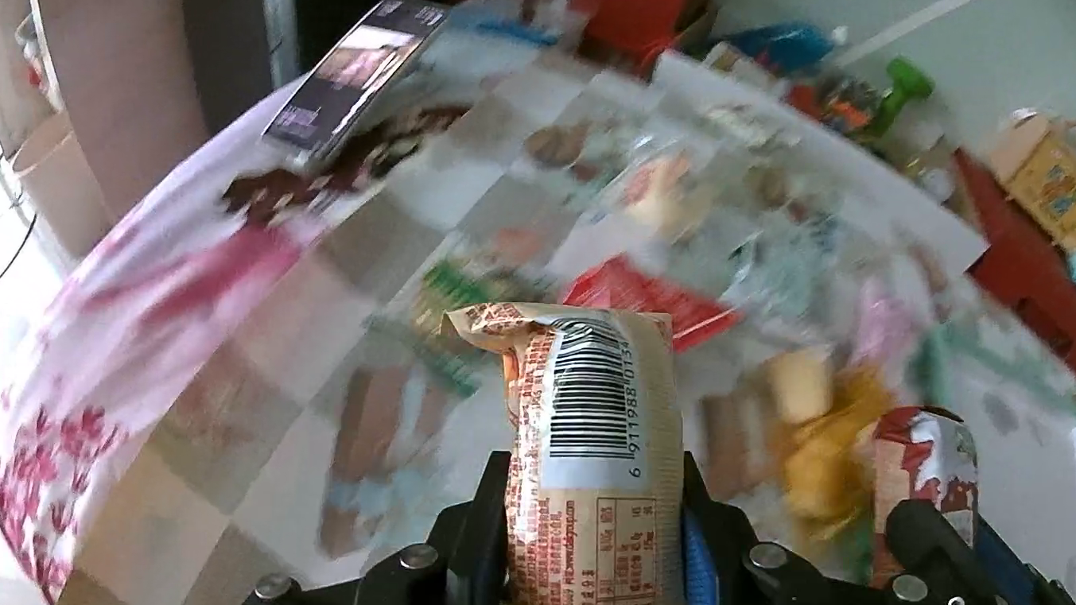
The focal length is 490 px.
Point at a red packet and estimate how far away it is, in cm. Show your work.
Pixel: (617, 287)
Edges: (581, 274), (719, 333)
Span in the image = sqrt((719 - 581)^2 + (333 - 274)^2) = 150 px
Real span: about 6.9 cm
Distance from the camera = focal length * real span / span in the image = 490 * 6.9 / 150 = 22.5 cm
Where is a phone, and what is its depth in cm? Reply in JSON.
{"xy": [382, 47], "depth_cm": 30.0}
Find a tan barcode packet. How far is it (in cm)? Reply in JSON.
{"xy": [590, 391], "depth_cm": 9.8}
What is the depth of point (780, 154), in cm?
39.7
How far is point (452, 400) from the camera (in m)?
0.223
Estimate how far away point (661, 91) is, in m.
0.446
